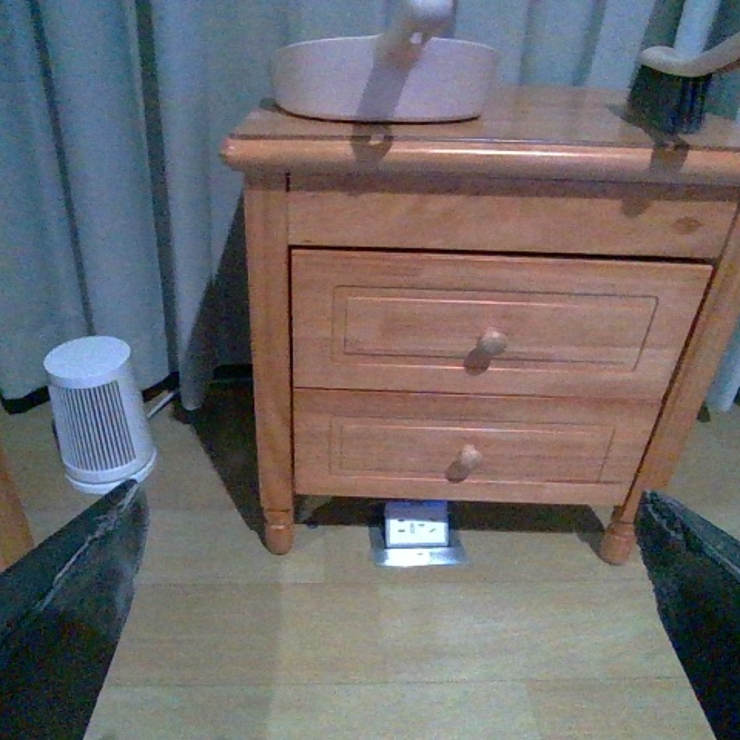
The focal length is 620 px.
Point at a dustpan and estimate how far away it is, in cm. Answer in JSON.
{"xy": [383, 79], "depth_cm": 53.0}
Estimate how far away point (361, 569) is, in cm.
75.6
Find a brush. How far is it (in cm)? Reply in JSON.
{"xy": [706, 70], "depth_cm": 50.3}
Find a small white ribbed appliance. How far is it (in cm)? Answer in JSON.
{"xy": [99, 413], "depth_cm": 77.6}
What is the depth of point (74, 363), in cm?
77.3
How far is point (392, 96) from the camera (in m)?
0.538
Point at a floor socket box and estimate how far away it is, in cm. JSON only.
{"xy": [418, 535], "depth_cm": 76.5}
